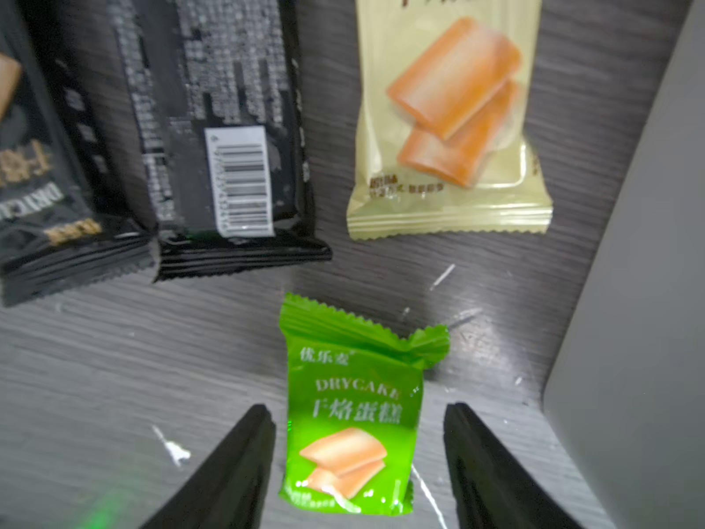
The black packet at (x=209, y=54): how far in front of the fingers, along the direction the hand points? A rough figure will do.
2 cm
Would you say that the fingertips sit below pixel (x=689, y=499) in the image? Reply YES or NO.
NO
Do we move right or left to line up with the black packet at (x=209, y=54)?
left
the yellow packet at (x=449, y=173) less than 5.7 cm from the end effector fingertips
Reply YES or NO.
NO
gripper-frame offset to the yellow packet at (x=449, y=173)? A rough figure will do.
3 cm to the right, 7 cm up and 1 cm forward
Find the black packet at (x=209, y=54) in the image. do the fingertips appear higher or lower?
lower
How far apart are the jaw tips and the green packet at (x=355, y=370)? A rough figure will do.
2 cm
